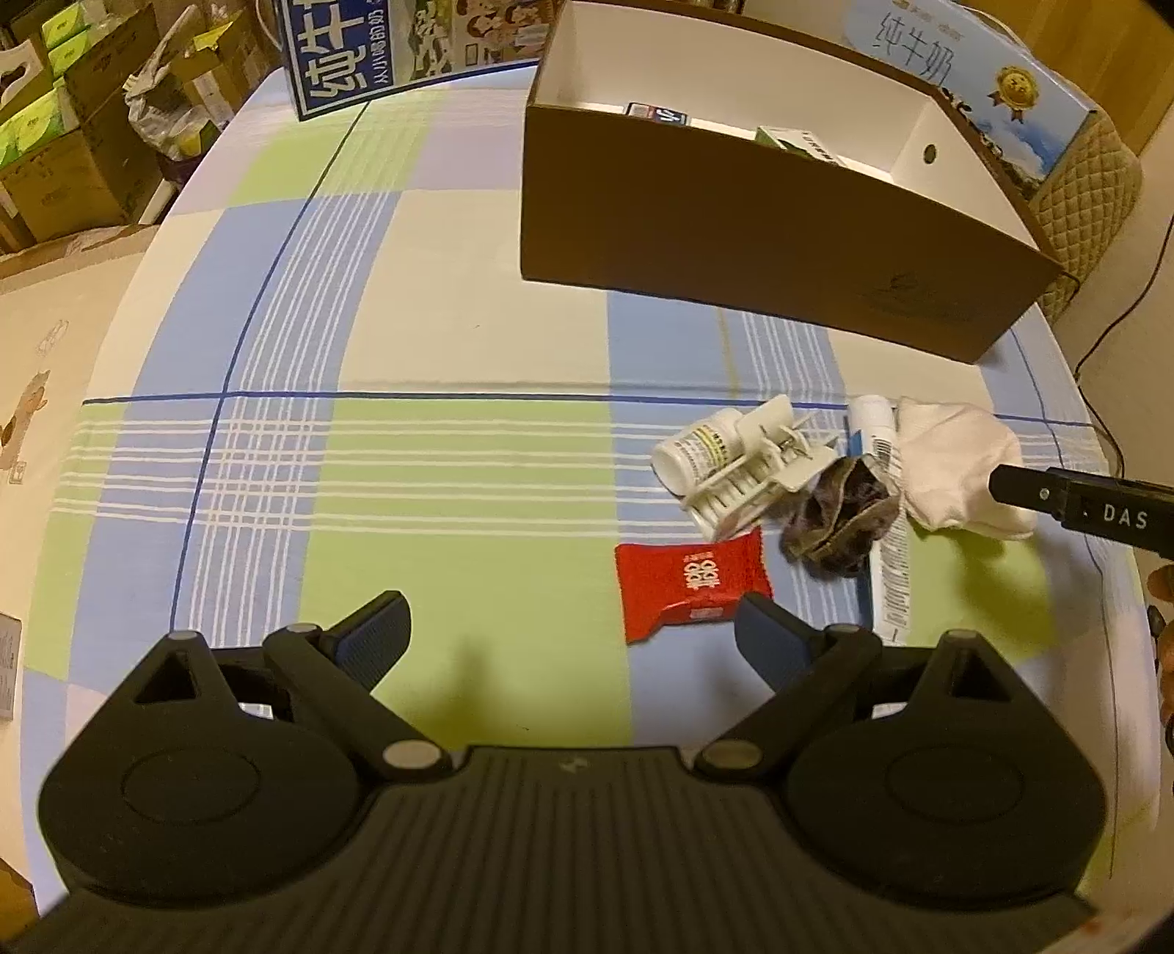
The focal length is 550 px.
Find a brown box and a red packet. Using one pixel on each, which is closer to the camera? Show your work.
Brown box: pixel (910, 243), depth ~ 24.5 cm
Red packet: pixel (695, 581), depth ~ 22.1 cm
Comparison: 22.1 < 24.5
Answer: red packet
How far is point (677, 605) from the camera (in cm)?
21.8
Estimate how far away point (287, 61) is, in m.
0.319
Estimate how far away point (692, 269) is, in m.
0.295
